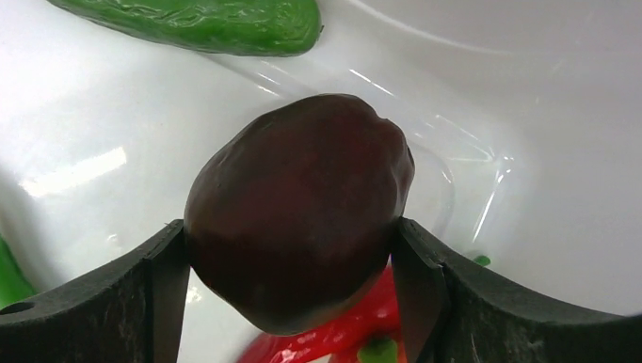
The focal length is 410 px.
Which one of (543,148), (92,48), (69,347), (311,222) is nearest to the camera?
(69,347)

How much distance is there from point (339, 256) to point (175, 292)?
5.1 centimetres

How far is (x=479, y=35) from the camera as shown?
18.8cm

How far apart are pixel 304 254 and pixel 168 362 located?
0.169 ft

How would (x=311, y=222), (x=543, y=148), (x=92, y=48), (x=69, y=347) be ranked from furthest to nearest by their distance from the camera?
1. (x=543, y=148)
2. (x=92, y=48)
3. (x=311, y=222)
4. (x=69, y=347)

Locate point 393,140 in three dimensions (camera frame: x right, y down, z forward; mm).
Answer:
(24, -13, 134)

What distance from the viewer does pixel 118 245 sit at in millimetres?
194

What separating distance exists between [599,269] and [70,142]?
0.778 feet

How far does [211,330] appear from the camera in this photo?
21.2 cm

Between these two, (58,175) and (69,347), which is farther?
(58,175)

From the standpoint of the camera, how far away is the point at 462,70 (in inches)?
7.75

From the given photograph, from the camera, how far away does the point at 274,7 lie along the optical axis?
0.16 metres

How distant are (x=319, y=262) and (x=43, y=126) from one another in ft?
0.48

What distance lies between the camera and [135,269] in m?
0.10

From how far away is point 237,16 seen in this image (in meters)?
0.16

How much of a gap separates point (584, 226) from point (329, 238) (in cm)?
13.6

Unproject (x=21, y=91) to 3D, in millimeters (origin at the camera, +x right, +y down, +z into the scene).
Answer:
(-130, -39, 172)

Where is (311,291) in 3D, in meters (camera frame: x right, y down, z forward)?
(-0.003, 0.030, 0.111)

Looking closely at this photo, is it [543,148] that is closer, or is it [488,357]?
[488,357]

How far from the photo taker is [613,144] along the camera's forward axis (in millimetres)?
171

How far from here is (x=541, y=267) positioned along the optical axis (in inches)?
7.80

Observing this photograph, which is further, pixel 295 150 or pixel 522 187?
pixel 522 187
